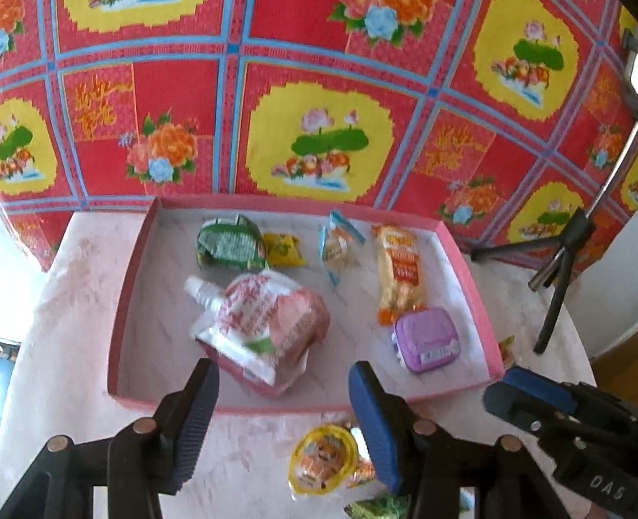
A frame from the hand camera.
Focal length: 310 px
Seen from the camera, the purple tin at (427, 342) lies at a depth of 8.6 inches.
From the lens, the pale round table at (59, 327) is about 6.4 inches away.
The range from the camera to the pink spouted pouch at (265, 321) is 7.2 inches.
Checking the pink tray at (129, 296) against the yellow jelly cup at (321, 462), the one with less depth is the yellow jelly cup.
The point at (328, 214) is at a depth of 11.1 inches.
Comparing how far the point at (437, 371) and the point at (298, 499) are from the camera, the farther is the point at (437, 371).
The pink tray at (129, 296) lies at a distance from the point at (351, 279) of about 6.9 inches.
